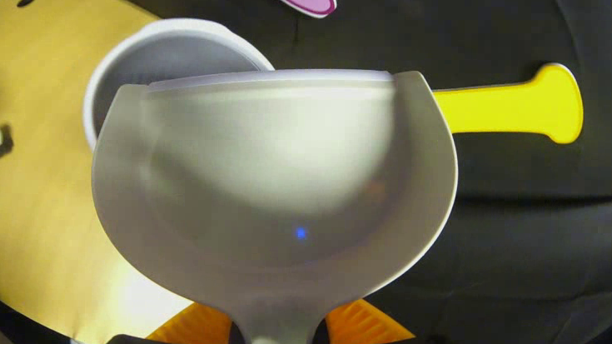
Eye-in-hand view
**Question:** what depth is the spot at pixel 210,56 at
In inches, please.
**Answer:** Approximately 11.1 in.

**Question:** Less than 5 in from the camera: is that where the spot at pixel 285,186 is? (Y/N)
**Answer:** N.

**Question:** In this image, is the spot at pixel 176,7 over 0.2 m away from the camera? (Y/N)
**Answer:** Y.

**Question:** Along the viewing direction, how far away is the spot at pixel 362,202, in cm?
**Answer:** Approximately 16.6 cm.

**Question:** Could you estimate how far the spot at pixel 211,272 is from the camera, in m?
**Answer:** Approximately 0.132 m.

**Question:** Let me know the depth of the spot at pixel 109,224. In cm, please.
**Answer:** Approximately 10.9 cm.

